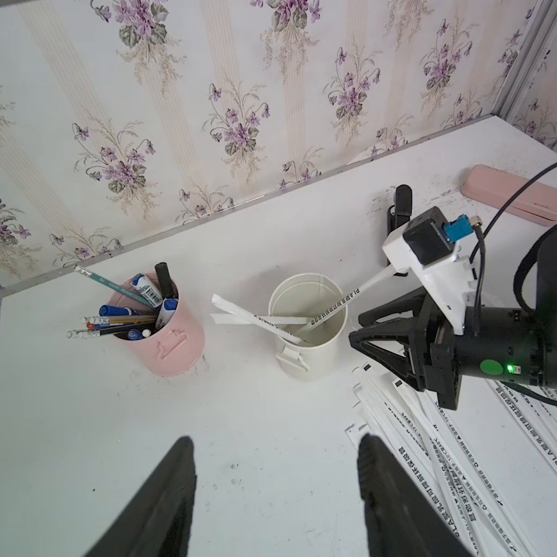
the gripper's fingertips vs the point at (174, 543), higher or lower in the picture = Higher
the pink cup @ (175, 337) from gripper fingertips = 32.2cm
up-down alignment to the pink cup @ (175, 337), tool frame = Down: 15.2cm
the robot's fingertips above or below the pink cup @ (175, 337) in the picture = Below
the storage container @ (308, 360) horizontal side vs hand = Right
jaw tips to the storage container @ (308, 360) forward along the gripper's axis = 22.4cm
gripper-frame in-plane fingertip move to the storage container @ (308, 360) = Right: 2.9cm / down: 16.3cm
